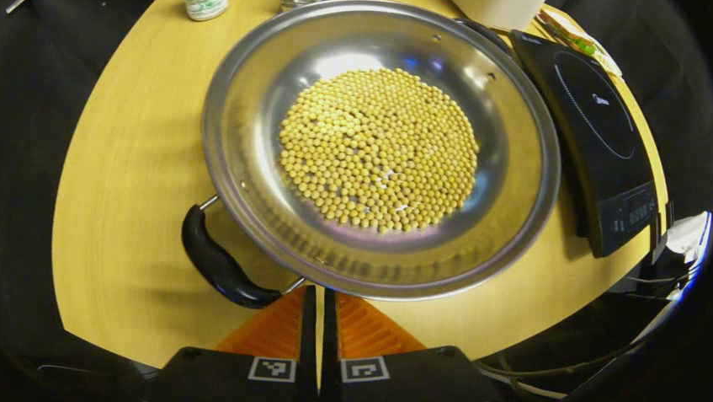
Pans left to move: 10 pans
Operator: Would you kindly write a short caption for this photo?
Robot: A robot gripper faces a steel pan of round, yellowish beans on a wooden table.
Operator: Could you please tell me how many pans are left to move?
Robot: There are 10 pans left to move.
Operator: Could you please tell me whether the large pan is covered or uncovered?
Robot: The pan is uncovered.
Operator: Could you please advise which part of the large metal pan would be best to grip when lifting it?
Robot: By its black handles
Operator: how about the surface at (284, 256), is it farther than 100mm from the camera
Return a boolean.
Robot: true
